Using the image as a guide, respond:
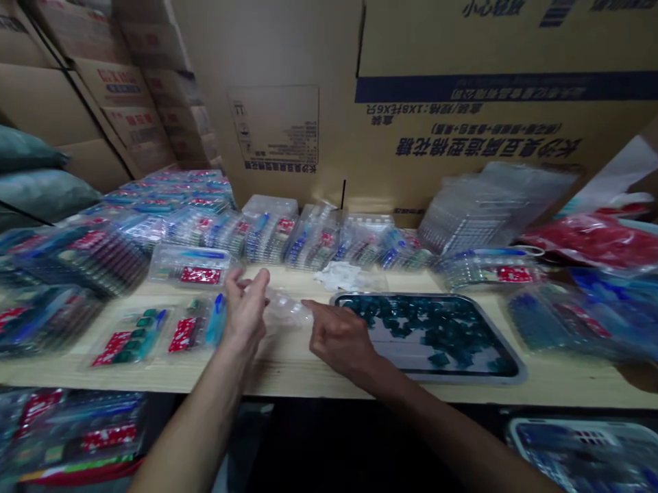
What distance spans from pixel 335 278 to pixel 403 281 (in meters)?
0.174

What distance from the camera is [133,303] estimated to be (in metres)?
0.467

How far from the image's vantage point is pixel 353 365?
0.838ft

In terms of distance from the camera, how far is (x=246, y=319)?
267 millimetres

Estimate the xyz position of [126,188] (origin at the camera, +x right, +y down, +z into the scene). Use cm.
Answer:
(-81.5, -31.0, 81.6)

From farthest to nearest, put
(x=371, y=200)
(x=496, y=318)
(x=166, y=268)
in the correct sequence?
1. (x=371, y=200)
2. (x=496, y=318)
3. (x=166, y=268)

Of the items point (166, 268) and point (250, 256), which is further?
point (250, 256)

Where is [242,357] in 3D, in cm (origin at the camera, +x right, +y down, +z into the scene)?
(-10.7, 18.2, 25.6)

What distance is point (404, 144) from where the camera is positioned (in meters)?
0.580

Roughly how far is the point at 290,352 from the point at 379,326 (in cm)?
18.4

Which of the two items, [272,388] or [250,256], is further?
[250,256]

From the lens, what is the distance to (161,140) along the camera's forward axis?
5.073 feet

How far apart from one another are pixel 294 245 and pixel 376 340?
0.307 meters

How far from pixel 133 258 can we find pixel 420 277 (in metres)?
0.736

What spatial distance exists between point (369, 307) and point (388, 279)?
12.4 centimetres

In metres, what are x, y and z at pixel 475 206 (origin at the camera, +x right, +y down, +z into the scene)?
(0.305, -0.111, 0.487)

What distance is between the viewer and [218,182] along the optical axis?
878mm

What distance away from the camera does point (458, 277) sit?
0.487 meters

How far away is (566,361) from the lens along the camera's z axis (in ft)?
1.262

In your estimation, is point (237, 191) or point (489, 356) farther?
point (237, 191)

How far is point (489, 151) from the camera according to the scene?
0.592 meters

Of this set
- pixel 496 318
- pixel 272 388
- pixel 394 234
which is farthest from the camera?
pixel 394 234

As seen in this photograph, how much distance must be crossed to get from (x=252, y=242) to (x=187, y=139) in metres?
1.975
